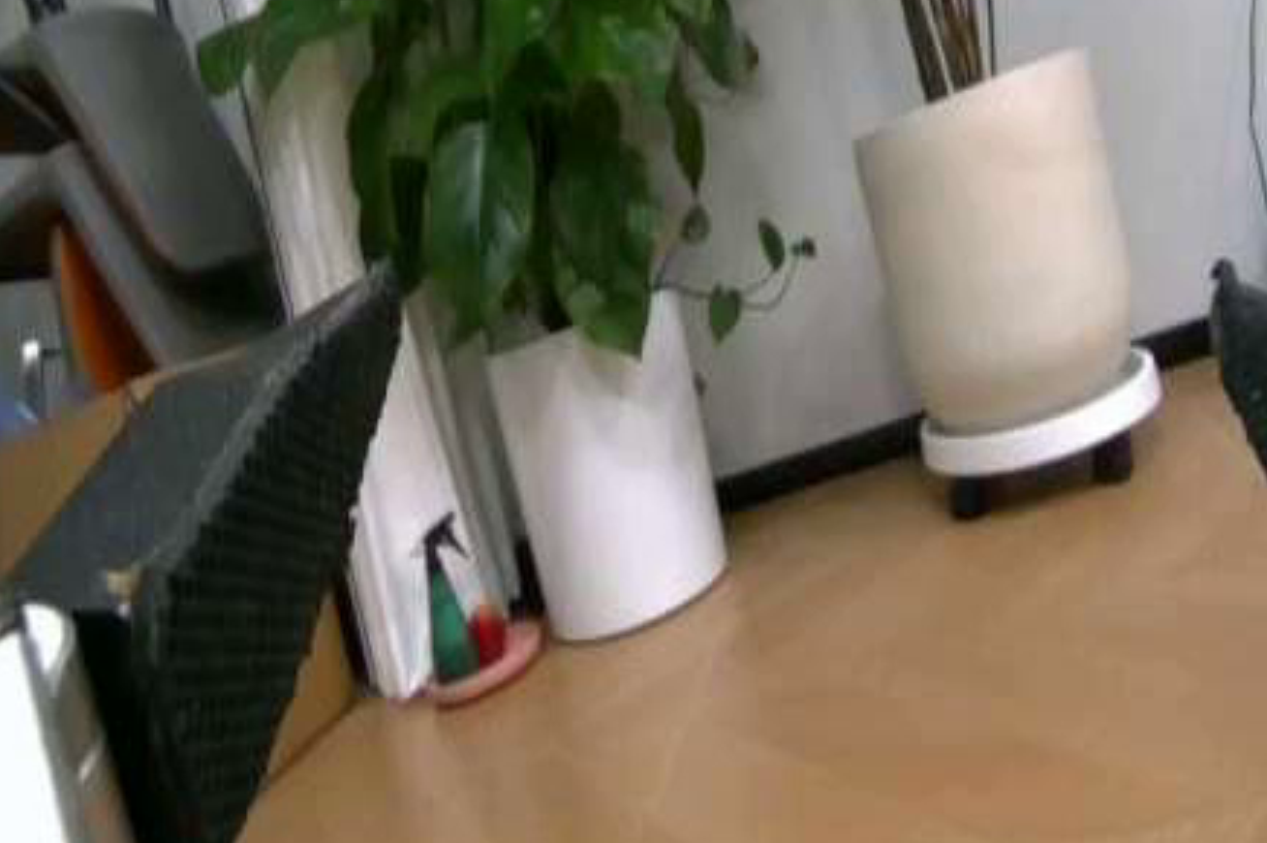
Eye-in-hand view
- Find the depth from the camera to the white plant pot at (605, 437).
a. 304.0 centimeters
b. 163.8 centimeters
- b
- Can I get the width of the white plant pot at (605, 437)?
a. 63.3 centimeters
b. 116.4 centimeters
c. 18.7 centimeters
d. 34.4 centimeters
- d
